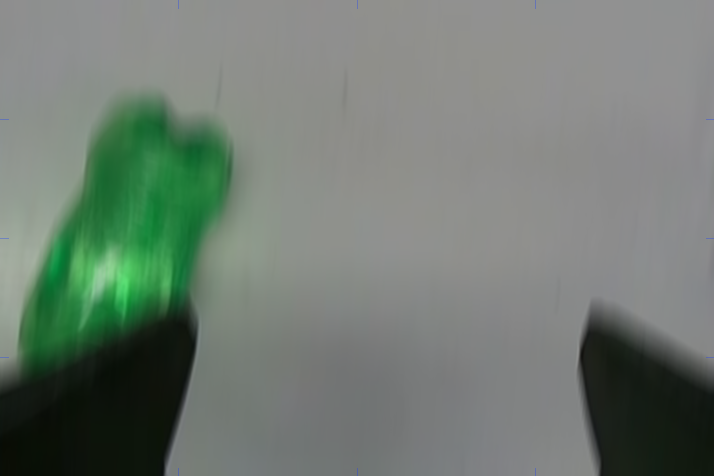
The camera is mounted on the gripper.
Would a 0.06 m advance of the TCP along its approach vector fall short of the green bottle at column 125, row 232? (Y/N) Y
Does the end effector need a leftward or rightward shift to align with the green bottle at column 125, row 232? Left, no doubt.
